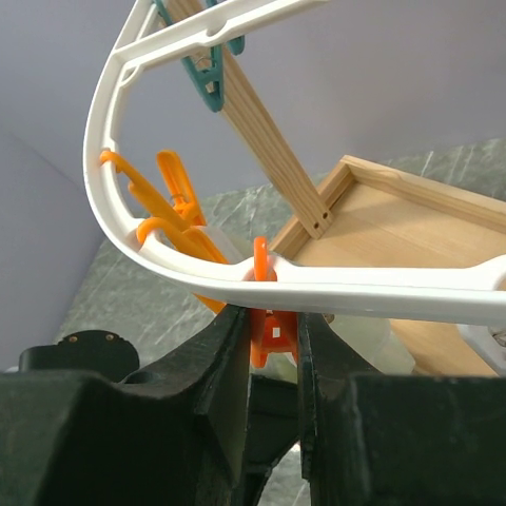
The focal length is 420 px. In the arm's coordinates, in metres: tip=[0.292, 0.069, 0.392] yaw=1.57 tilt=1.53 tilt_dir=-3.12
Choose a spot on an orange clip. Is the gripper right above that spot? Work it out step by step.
Orange clip: pixel (273, 327)
Where the gripper would land: (462, 471)
Gap right in the image ≈ 0.001 m
Gap up in the image ≈ -0.011 m, ignoring height (the point only appears above the landing spot because of the viewpoint)
Image right, in the arm's axes = (cos(yaw), sin(yaw)) = (cos(1.57), sin(1.57)) = (0.001, 1.000)
Image up, in the arm's axes = (-sin(yaw), cos(yaw)) = (-1.000, 0.001)
Move = gap right × image right + gap up × image up = 0.001 × (0.001, 1.000) + (-0.011) × (-1.000, 0.001) = (0.011, 0.001) m
Goal = tip + move = (0.292, 0.069) + (0.011, 0.001) = (0.303, 0.070) m
Distance to move = √(0.011² + 0.001²) = 0.011 m
Lined up (within 0.02 m)? 0.011 < 0.02, so yes
